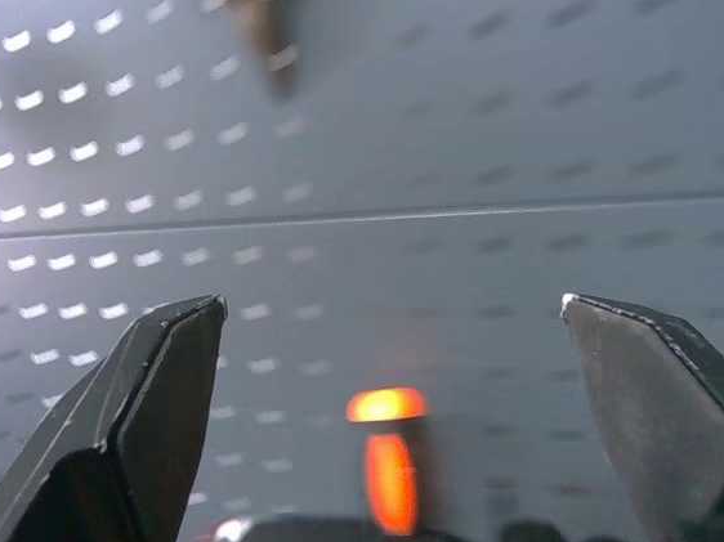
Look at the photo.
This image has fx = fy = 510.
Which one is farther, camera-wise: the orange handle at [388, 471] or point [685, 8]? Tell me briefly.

The orange handle at [388, 471] is further away.

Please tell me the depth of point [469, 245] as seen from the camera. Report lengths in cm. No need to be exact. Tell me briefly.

20cm or so.

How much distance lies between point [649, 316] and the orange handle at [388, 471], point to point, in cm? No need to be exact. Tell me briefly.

Roughly 16cm in a straight line.

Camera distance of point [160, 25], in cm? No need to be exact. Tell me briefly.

Approximately 20cm.

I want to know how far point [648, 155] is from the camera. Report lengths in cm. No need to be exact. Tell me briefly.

17cm, roughly.

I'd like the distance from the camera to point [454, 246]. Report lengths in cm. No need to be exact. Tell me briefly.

Depth: 20cm.

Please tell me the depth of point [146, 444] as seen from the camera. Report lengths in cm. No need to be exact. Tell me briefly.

Looks like 7cm.

